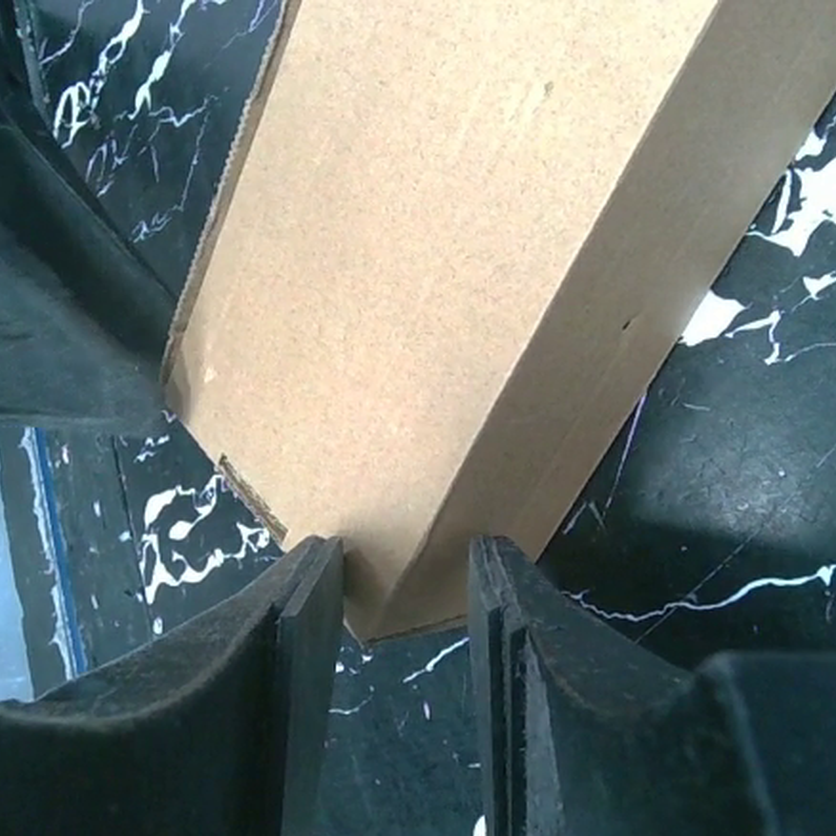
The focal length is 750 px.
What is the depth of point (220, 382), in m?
0.177
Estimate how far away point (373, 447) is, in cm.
14.5
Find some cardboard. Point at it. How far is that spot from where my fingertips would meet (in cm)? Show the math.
Where the fingertips would meet: pixel (403, 550), depth ≈ 14.9 cm
Cardboard: pixel (487, 201), depth ≈ 12.7 cm
Forward = object depth - fingertip depth = 12.7 - 14.9 = -2.2 cm
Right of the fingertips ≈ 1.5 cm
Down from the fingertips ≈ -6.1 cm
Distance = √(forward² + right² + down²) = √((-2.2)² + 1.5² + (-6.1)²) = 6.7 cm
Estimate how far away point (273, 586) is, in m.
0.110
